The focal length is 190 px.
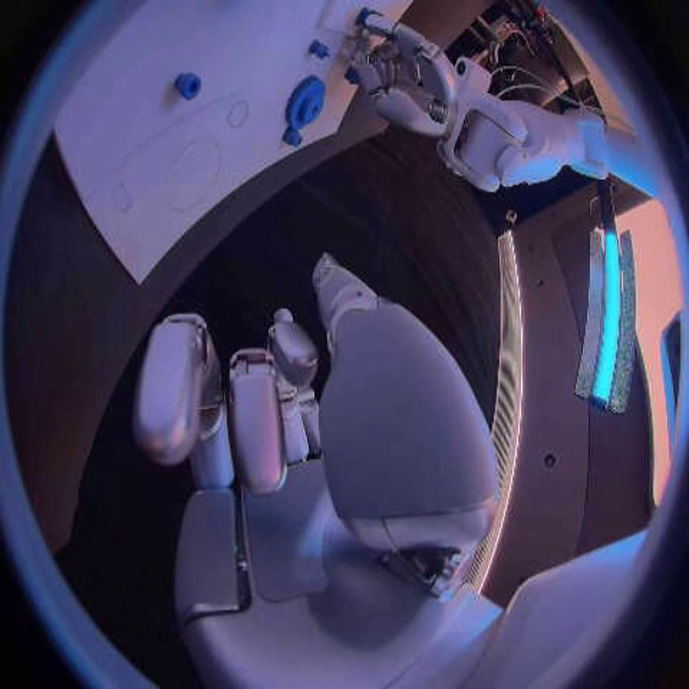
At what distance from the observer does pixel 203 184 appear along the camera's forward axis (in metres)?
0.15

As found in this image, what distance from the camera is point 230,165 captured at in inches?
6.50

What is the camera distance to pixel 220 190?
180 millimetres

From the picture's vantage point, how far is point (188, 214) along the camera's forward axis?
0.16m

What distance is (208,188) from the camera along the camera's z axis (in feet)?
0.52

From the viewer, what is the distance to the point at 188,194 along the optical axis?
138 millimetres

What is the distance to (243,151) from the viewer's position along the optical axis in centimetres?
16.6

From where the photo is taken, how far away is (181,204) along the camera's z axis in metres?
0.14

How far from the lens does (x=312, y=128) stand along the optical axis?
0.792 ft
